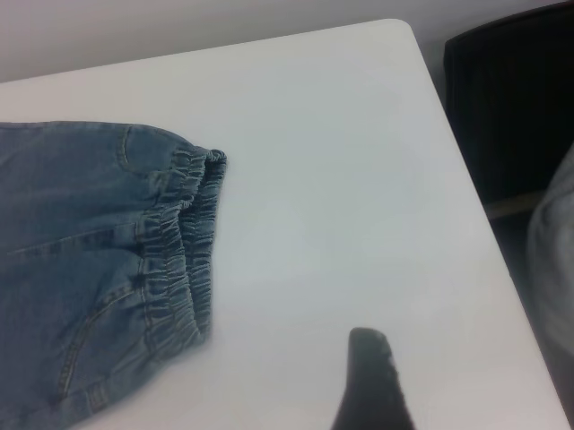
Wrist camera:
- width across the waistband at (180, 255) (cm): 7.1
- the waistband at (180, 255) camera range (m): 0.522
